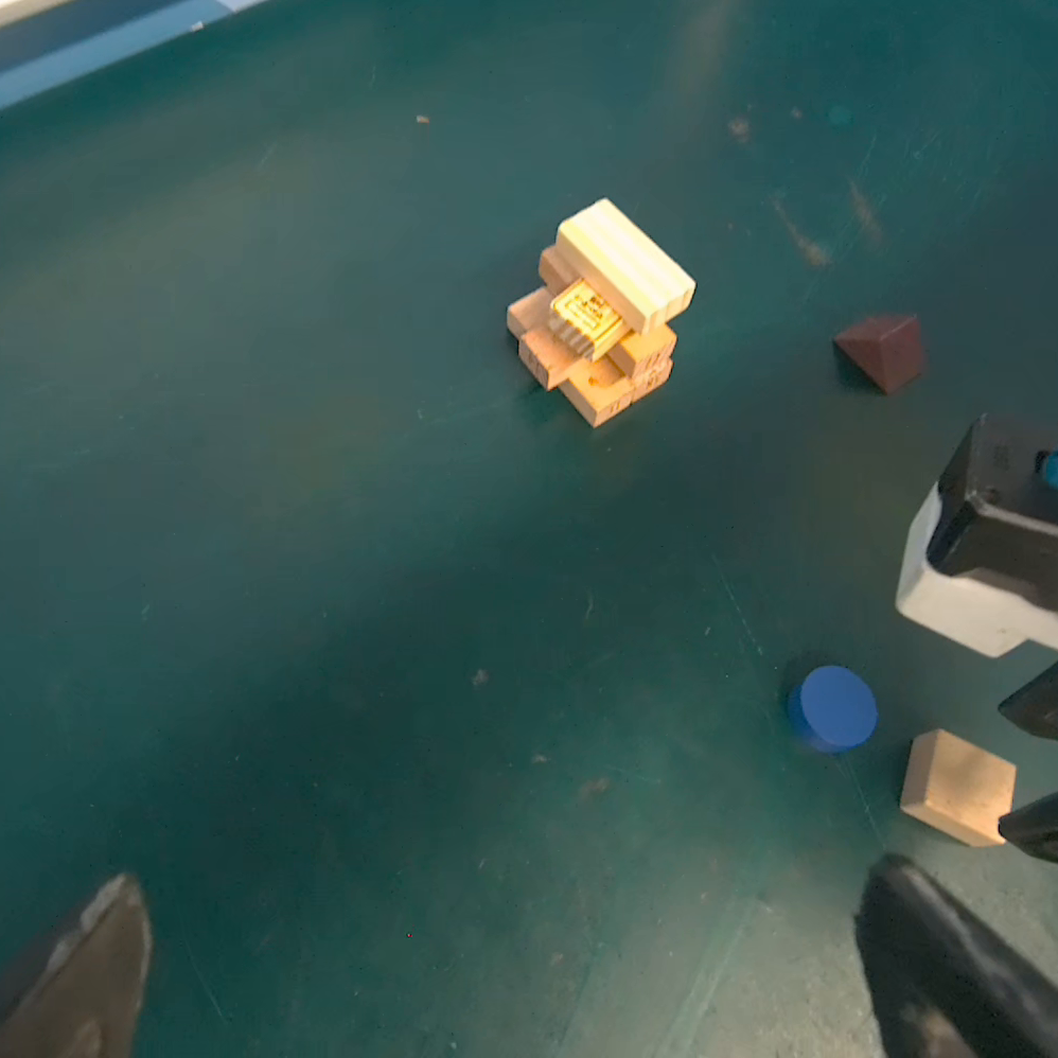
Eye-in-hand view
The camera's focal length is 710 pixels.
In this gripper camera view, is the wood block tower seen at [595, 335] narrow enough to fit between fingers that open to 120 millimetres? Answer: yes
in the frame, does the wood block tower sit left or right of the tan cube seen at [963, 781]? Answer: left
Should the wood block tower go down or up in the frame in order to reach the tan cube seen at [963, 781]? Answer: down
